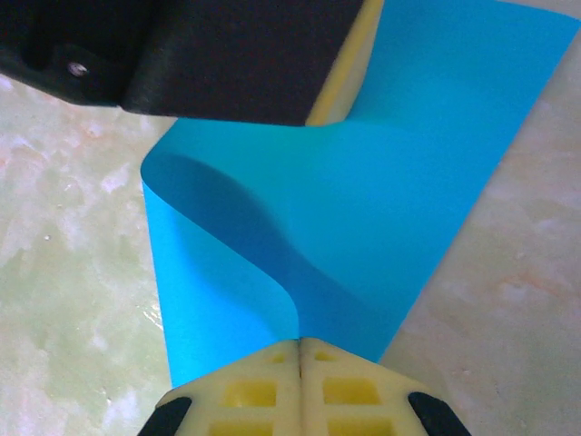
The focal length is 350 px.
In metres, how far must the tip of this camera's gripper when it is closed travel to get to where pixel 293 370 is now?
0.02

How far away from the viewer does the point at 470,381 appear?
9.7 centimetres

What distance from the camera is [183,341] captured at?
11.9cm

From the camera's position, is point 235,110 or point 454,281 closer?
point 235,110

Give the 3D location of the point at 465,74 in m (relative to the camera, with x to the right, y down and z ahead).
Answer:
(0.051, -0.043, 0.104)

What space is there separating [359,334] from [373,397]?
0.04m

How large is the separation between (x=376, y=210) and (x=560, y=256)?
0.05m

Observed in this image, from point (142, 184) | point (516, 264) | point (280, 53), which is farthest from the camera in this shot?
point (142, 184)

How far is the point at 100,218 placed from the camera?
0.14 meters

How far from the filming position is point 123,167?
13.7 centimetres

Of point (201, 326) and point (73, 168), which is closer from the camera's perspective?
point (201, 326)

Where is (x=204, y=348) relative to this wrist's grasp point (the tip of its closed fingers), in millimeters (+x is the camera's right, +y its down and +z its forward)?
(-31, 6, 22)

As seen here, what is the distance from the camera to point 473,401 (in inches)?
3.81

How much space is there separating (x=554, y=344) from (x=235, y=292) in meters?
0.09

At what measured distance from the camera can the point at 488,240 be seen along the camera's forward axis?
0.10 metres

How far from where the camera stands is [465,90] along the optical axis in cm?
10.4

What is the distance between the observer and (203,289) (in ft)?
0.38

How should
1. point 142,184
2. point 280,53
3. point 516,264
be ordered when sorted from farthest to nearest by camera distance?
point 142,184
point 516,264
point 280,53

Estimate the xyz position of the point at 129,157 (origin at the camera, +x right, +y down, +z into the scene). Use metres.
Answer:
(-0.064, -0.024, 0.137)

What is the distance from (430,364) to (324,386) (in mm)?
46

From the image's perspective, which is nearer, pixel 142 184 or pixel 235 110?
pixel 235 110

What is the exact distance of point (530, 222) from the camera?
9.7cm

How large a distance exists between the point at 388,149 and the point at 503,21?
50mm

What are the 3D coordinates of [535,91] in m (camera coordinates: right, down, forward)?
(0.069, -0.036, 0.100)

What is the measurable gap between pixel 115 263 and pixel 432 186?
0.12 m

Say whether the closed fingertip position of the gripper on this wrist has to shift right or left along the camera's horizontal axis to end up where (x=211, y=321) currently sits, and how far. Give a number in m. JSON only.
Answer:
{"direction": "left", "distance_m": 0.028}

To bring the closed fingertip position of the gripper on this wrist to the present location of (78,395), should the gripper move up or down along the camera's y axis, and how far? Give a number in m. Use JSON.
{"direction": "down", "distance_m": 0.030}
